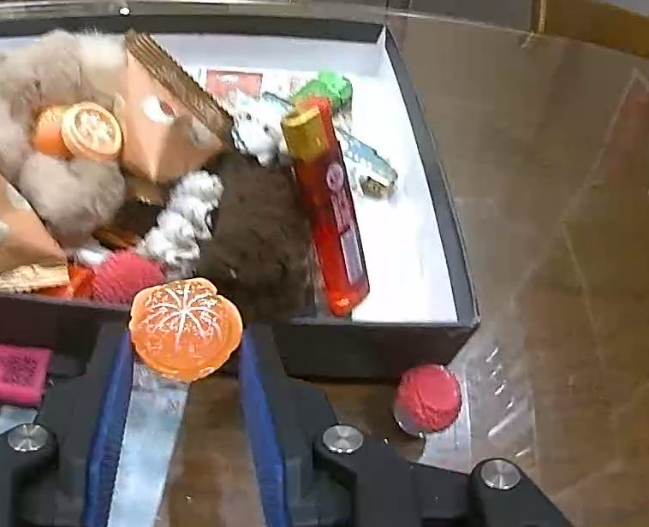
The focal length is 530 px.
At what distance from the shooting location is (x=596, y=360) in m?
0.227

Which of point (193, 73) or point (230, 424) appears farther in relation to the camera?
point (193, 73)

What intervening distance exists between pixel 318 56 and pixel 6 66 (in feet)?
0.648

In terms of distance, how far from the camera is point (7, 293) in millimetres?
152

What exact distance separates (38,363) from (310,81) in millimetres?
209

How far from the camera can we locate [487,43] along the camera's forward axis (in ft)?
1.304

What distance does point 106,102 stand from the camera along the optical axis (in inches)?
7.19

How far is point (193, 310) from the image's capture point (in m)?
0.117

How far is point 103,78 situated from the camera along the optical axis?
0.182 m

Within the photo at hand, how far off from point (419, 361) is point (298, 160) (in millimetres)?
85

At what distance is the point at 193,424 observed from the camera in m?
0.186

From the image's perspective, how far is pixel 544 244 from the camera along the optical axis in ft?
0.877

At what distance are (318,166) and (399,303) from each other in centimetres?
7.9

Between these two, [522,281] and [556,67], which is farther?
[556,67]

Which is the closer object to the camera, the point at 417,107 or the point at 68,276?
the point at 68,276

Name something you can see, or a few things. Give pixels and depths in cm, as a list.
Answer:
- black box [373,350]: 18.2 cm
- orange ornament [185,328]: 11.5 cm
- ribbed red ball [429,396]: 17.9 cm
- glossy red lighter [331,206]: 18.1 cm

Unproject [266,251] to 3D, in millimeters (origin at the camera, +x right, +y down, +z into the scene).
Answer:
(-17, -3, 152)

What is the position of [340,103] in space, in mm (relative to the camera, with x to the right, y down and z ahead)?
(11, -88, 285)
